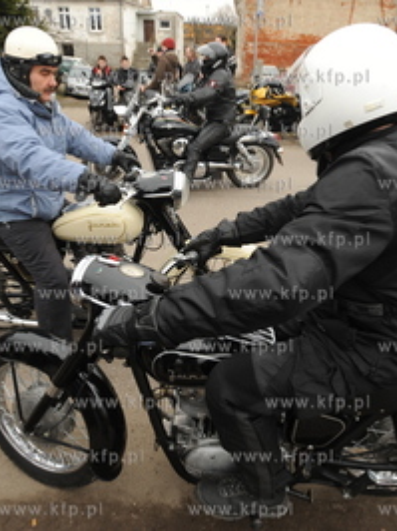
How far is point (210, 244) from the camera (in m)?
1.44
